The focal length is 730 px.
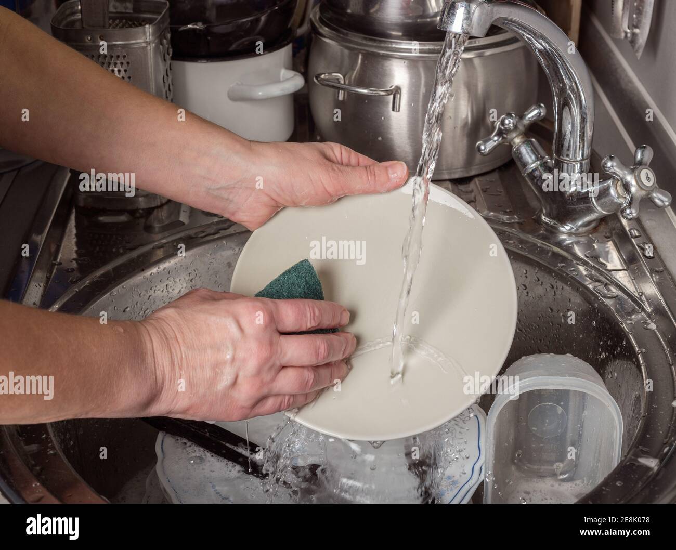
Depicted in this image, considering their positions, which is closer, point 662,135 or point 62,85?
point 62,85

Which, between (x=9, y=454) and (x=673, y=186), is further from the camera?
(x=673, y=186)

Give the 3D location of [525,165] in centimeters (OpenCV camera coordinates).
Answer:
(24, -14, 93)

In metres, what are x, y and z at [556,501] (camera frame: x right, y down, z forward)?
(0.21, 0.22, 0.71)

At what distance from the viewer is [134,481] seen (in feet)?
2.68

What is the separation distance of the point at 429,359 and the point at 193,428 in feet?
0.87

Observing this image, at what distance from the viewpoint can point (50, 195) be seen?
1.01 meters

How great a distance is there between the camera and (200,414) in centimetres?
60

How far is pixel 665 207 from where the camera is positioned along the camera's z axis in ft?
2.90

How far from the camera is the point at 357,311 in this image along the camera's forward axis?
76cm

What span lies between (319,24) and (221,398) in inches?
25.3

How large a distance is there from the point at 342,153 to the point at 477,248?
0.18 metres

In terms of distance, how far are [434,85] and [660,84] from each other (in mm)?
402

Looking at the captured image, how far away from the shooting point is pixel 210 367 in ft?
1.93

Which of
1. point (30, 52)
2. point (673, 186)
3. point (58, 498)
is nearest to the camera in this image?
point (58, 498)

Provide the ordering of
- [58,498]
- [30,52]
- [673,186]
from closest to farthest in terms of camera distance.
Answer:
[58,498]
[30,52]
[673,186]

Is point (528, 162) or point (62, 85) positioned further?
point (528, 162)

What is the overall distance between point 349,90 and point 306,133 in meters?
0.26

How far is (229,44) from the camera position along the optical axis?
1.01m

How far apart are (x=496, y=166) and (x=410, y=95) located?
19 cm

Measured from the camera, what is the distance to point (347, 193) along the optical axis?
30.0 inches

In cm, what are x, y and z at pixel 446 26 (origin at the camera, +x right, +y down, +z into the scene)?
(10, -22, 64)
